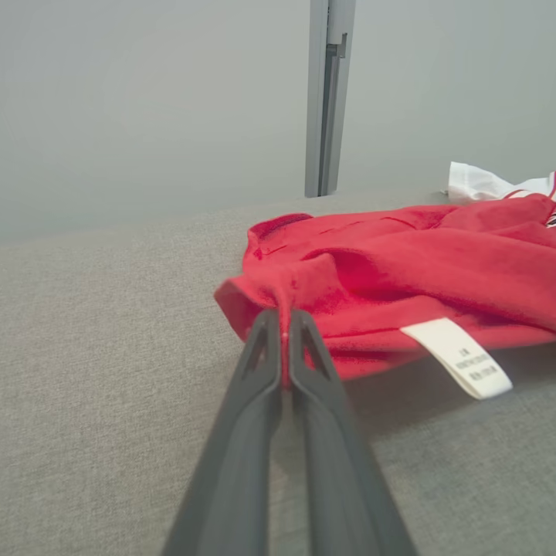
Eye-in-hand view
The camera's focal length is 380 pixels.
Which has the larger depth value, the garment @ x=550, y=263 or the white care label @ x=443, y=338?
garment

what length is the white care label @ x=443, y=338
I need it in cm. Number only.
3.1

